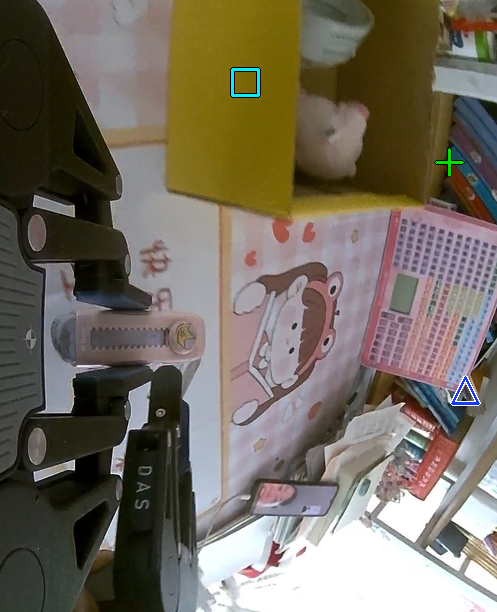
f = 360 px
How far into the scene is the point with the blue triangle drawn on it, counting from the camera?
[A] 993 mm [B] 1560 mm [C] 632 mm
[C] 632 mm
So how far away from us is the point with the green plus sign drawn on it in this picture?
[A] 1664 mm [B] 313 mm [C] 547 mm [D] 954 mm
[C] 547 mm
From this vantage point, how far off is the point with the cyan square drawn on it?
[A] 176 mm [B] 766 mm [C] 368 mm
[A] 176 mm
